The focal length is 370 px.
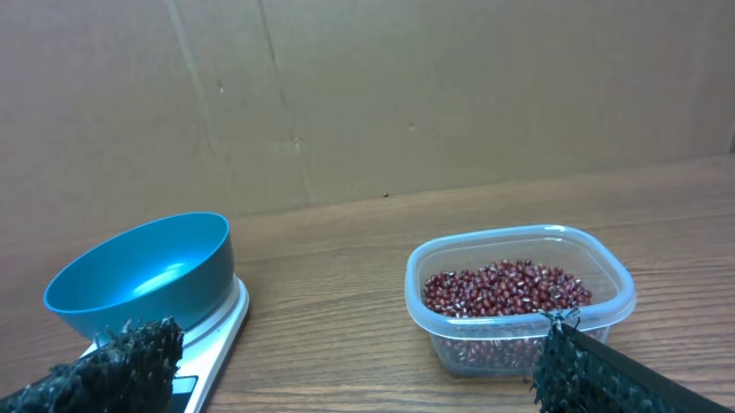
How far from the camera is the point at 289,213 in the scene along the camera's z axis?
64.3 centimetres

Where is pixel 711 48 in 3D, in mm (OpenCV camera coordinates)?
(470, -211, 502)

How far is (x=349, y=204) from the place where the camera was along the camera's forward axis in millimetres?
633

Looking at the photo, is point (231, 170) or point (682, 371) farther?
point (231, 170)

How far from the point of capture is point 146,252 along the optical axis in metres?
0.431

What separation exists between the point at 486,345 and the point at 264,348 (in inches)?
8.44

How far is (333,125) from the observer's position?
59.8 centimetres

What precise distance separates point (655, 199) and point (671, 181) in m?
0.061

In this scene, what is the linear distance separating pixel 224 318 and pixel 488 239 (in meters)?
0.268

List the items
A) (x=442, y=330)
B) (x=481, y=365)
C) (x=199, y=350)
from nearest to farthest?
(x=442, y=330)
(x=481, y=365)
(x=199, y=350)

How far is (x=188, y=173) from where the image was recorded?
0.656 metres

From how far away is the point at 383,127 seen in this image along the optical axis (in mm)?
592

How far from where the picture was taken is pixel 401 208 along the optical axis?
58.8cm

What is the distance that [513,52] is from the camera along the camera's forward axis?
20.78 inches

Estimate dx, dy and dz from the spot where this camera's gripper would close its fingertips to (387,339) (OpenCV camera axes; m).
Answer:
(0.022, 0.090, 0.252)

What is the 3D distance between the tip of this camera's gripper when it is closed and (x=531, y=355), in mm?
215

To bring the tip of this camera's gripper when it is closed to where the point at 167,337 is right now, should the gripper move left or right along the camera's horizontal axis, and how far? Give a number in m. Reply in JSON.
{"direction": "left", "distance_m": 0.047}

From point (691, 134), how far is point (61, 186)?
1068mm

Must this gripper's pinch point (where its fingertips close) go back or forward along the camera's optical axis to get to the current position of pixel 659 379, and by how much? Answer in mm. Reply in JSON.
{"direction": "back", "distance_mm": 29}

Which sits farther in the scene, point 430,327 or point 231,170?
point 231,170

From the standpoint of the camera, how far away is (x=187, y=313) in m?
0.333

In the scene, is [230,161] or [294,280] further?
[230,161]

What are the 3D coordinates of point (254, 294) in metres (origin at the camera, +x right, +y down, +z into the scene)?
(-0.132, 0.108, 0.448)

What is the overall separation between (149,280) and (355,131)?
0.355 m

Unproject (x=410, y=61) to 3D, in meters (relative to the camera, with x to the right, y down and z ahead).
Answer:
(0.068, -0.211, 0.547)

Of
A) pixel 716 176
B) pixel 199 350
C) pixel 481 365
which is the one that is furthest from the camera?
pixel 716 176

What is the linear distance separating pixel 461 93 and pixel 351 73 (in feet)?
0.547
